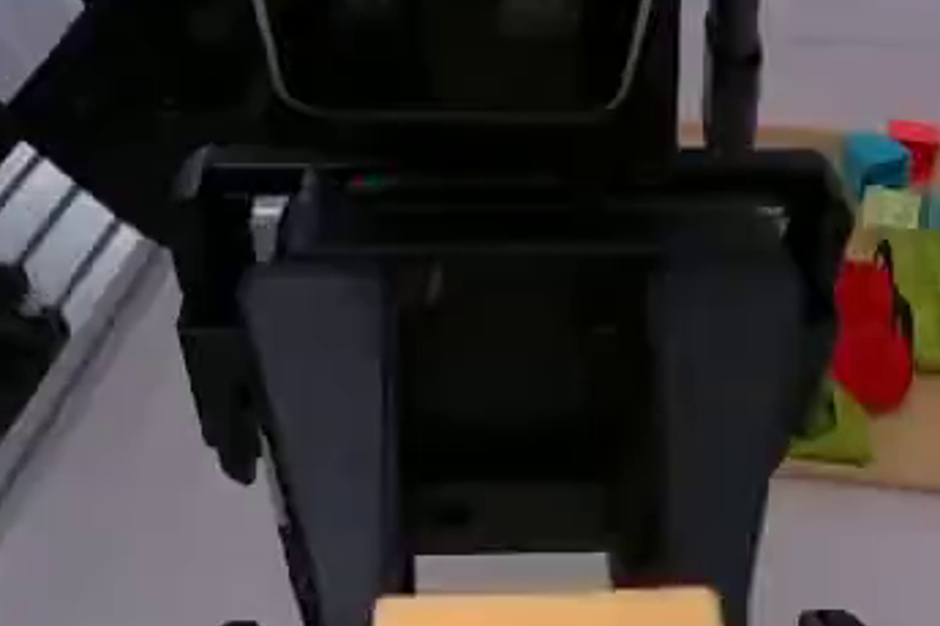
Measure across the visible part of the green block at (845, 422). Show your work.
Actual size: about 3.4 cm
Edge pixels: (825, 460), (858, 400)
Size in the image = sqrt((858 - 825)^2 + (460 - 400)^2) = 68 px
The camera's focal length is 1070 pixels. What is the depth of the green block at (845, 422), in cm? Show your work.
Depth = focal length * actual size / size in the image = 1070 * 3.4 / 68 = 53.5 cm
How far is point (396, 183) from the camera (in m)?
0.157
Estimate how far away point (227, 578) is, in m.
0.493
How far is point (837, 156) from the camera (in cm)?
67.5
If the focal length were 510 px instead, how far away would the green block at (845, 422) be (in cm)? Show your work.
Depth = focal length * actual size / size in the image = 510 * 3.4 / 68 = 25.5 cm
